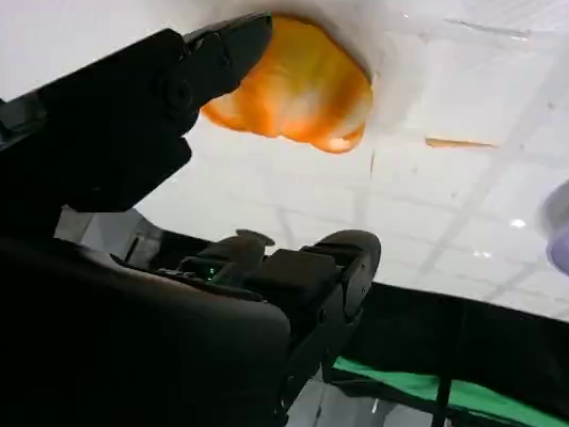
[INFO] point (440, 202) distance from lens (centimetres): 34.2
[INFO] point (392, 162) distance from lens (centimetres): 31.1
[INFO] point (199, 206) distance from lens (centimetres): 55.0
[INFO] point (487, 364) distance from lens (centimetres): 86.4
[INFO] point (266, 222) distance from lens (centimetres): 52.8
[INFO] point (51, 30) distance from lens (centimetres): 29.9
